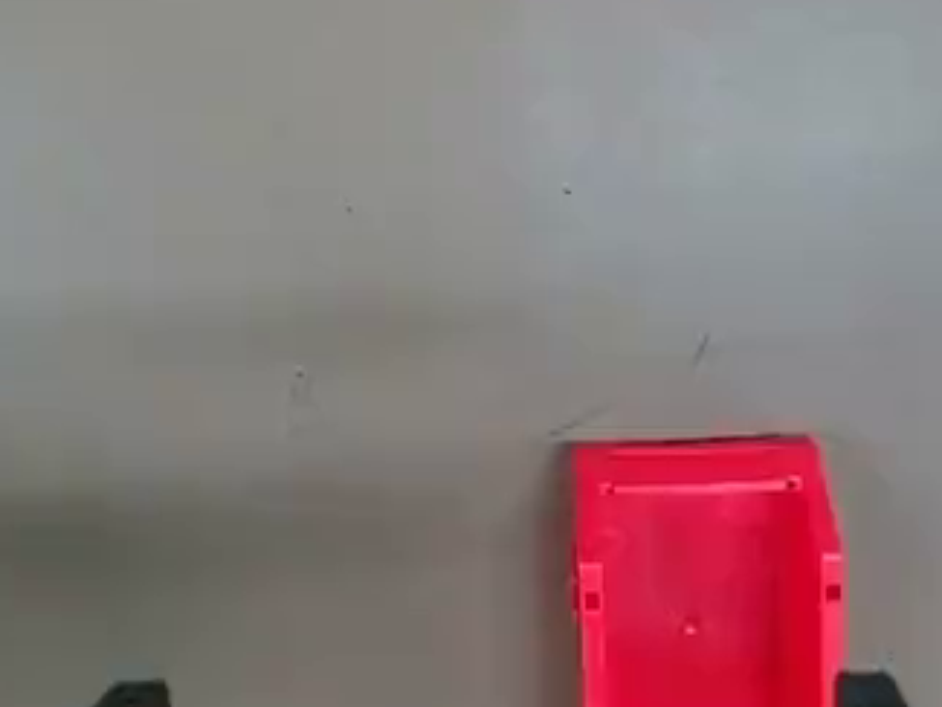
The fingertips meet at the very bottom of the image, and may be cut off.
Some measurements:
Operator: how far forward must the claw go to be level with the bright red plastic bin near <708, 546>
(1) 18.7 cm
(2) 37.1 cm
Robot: 2
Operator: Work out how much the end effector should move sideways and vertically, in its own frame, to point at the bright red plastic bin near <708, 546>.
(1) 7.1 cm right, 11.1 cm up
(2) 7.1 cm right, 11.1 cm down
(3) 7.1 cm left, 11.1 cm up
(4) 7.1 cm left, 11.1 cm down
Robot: 2
